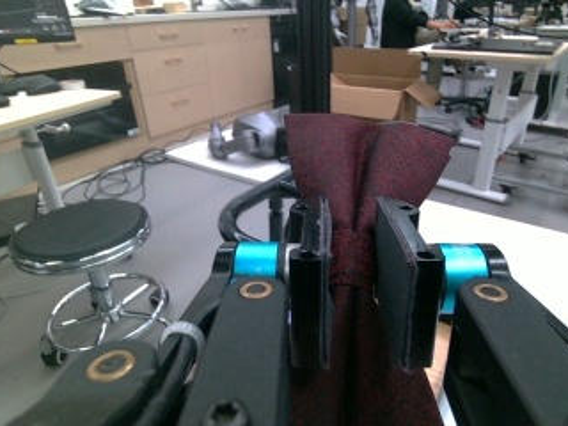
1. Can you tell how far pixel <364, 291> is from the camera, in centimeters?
Around 9.9 cm
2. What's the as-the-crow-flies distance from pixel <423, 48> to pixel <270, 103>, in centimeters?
Around 179.7 cm
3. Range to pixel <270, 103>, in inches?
Around 135.7 in
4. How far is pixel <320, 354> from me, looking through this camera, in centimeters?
Around 8.1 cm
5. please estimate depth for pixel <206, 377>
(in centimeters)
Around 5.2 cm
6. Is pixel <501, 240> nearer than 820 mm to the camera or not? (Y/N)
Y
